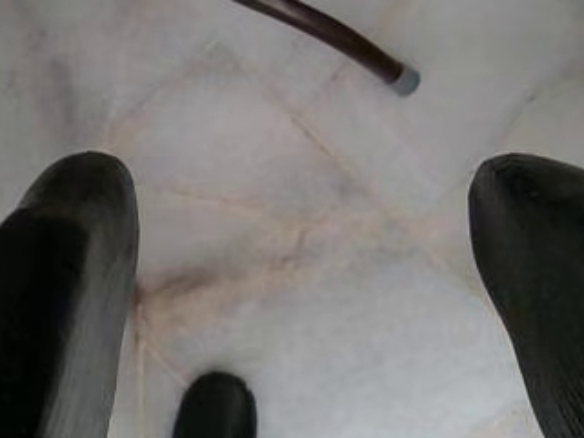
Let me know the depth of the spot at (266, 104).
Approximately 682mm.
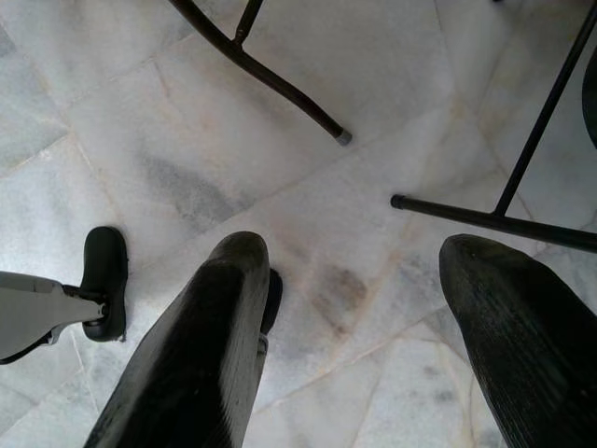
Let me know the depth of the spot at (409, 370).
Approximately 657mm.
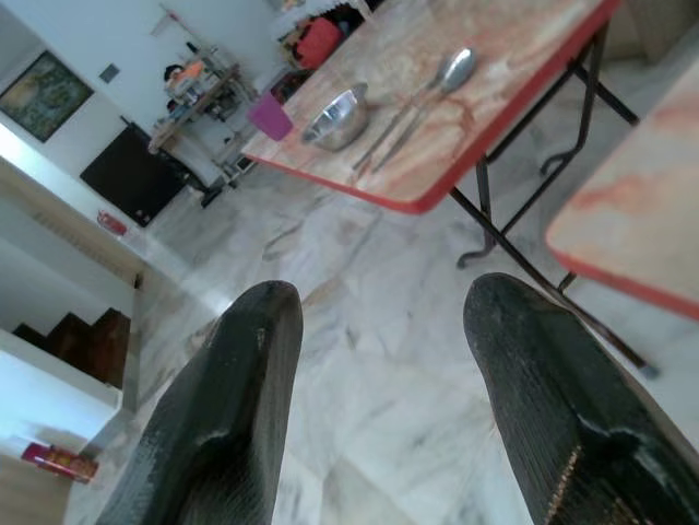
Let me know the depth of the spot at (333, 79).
Approximately 1020mm.
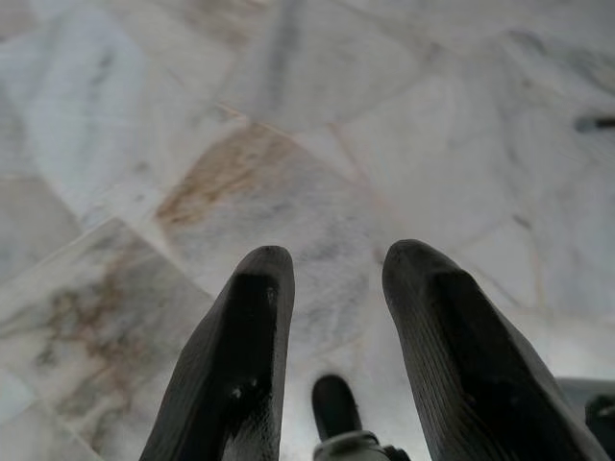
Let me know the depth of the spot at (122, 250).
Approximately 729mm.
